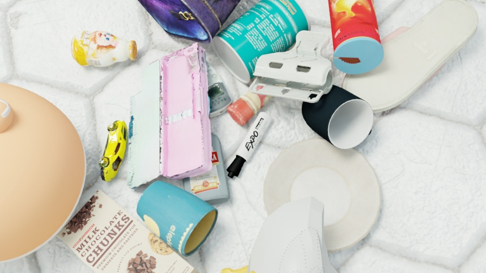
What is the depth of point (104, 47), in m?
0.889
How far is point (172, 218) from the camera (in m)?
0.753
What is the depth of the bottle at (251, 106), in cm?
89.5
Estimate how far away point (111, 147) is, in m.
0.850
